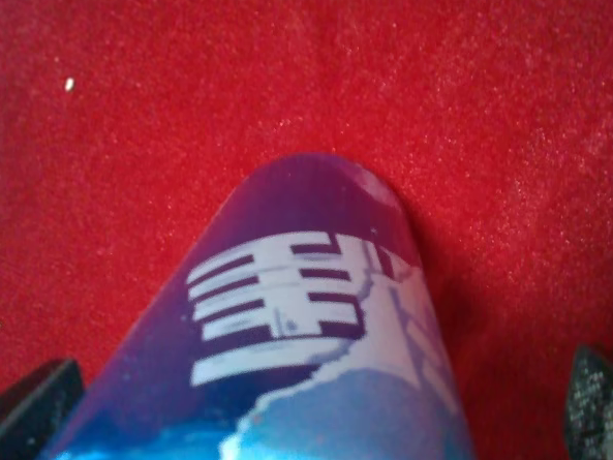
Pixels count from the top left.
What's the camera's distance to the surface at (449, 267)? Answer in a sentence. The depth is 21.6 cm.
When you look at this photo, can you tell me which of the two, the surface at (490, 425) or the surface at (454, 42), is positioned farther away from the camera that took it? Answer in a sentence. That would be the surface at (490, 425).
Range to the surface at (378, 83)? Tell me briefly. 19.7 cm from the camera.
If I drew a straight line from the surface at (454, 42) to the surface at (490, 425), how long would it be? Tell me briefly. Roughly 13.9 cm in a straight line.
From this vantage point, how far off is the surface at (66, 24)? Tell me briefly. Around 19.5 cm.
